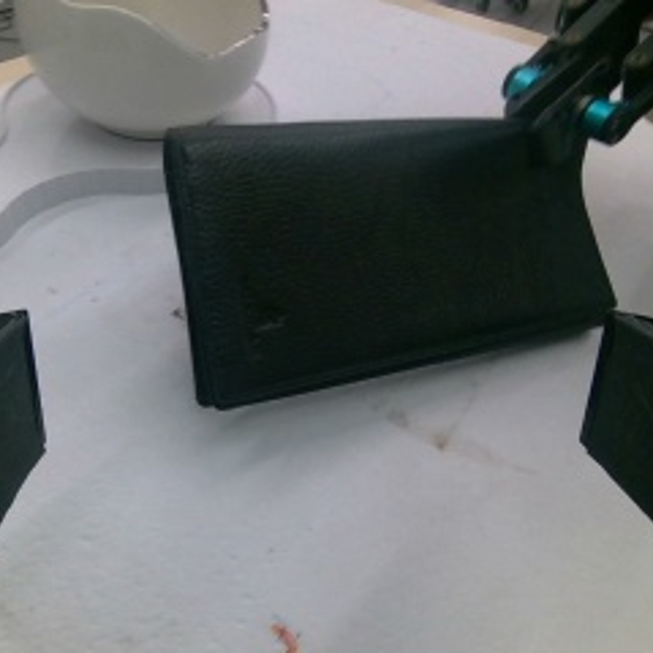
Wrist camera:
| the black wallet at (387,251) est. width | 9.3 cm |
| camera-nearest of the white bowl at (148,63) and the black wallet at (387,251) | The black wallet |
